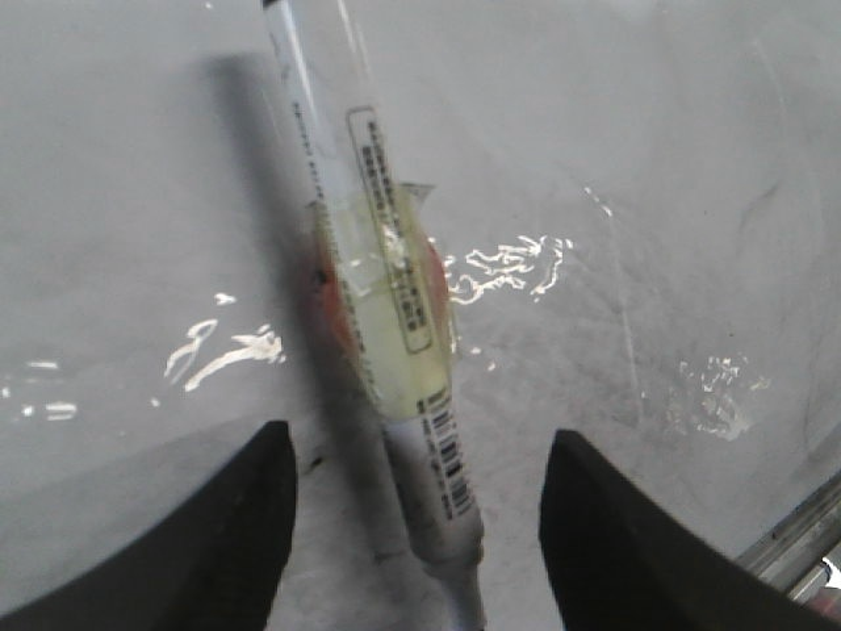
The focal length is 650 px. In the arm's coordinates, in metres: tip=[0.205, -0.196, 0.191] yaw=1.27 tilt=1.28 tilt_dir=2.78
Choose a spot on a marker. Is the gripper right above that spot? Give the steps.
Marker: at (381, 304)
Going straight down, the gripper lands at: (419, 473)
Error right in the picture ~ -0.012 m
Error up in the picture ~ 0.013 m
Picture right, in the arm's axes = (cos(yaw), sin(yaw)) = (cos(1.27), sin(1.27)) = (0.296, 0.955)
Picture up, in the arm's axes = (-sin(yaw), cos(yaw)) = (-0.955, 0.296)
Move = error right * picture right + error up * picture up = -0.012 * (0.296, 0.955) + 0.013 * (-0.955, 0.296) = (-0.016, -0.008) m
Target = tip + move = (0.205, -0.196) + (-0.016, -0.008) = (0.189, -0.204) m
Distance to move = sqrt((-0.016)**2 + (-0.008)**2) = 0.018 m
Lined up (within 0.02 m)? 0.018 < 0.02, so yes
